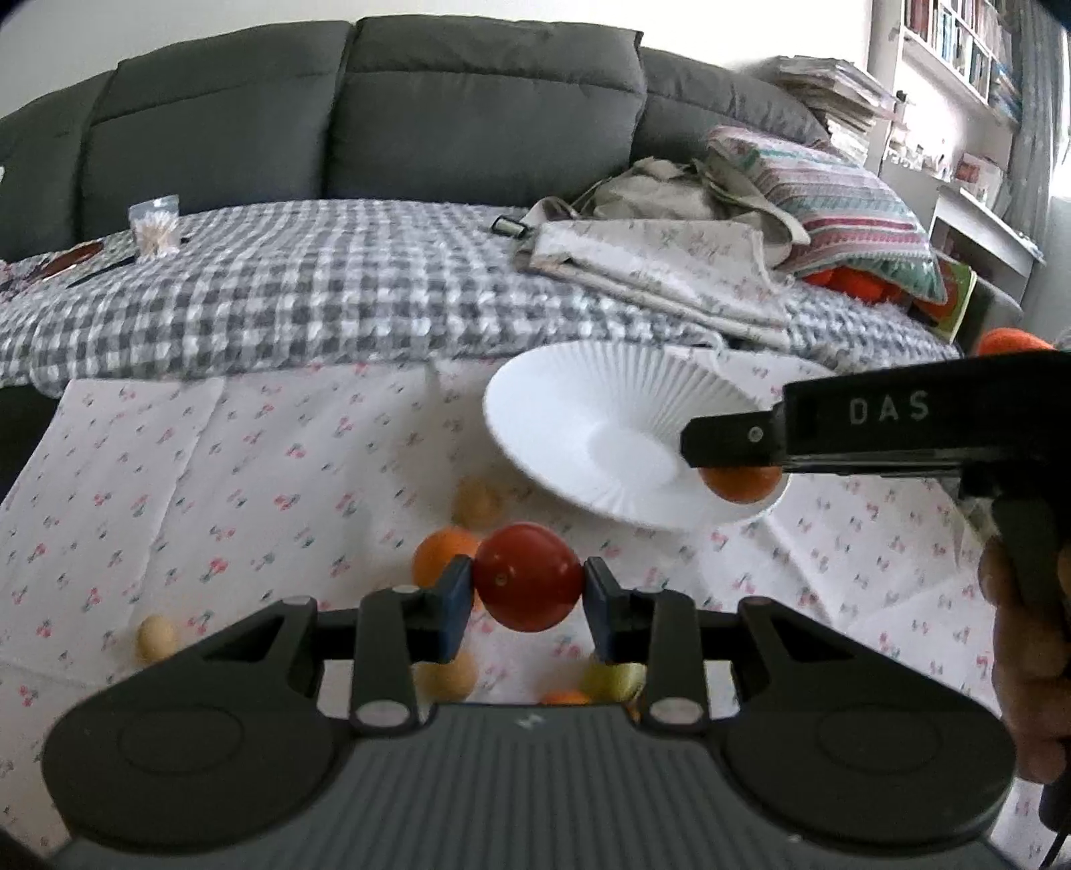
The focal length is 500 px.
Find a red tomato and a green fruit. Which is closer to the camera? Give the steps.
Red tomato: at (527, 577), depth ≈ 13.5 cm
Green fruit: at (613, 680), depth ≈ 19.9 cm
Comparison: 13.5 < 19.9
Closer: red tomato
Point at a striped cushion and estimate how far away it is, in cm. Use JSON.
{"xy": [844, 201], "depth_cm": 58.4}
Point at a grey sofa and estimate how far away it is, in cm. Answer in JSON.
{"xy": [402, 114], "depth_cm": 73.5}
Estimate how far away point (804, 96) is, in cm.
91.2
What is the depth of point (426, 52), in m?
0.712
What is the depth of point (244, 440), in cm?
32.5
